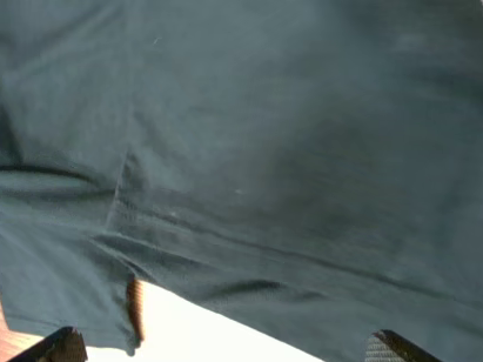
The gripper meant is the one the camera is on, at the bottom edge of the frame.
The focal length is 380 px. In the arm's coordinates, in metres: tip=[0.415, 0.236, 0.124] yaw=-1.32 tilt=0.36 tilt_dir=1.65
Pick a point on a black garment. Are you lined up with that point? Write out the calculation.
Black garment: at (300, 158)
Where the gripper would land: (309, 192)
Offset right in the image ≈ -0.007 m
Offset up in the image ≈ 0.018 m
Image right, in the arm's axes = (cos(yaw), sin(yaw)) = (cos(-1.32), sin(-1.32)) = (0.248, -0.969)
Image up, in the arm's axes = (-sin(yaw), cos(yaw)) = (0.969, 0.248)
Move = offset right × image right + offset up × image up = -0.007 × (0.248, -0.969) + 0.018 × (0.969, 0.248) = (0.016, 0.011) m
Target = tip + move = (0.415, 0.236) + (0.016, 0.011) = (0.431, 0.247) m
Length of the move = √(0.016² + 0.011²) = 0.019 m
Lined up (within 0.02 m)? 0.019 < 0.02, so yes
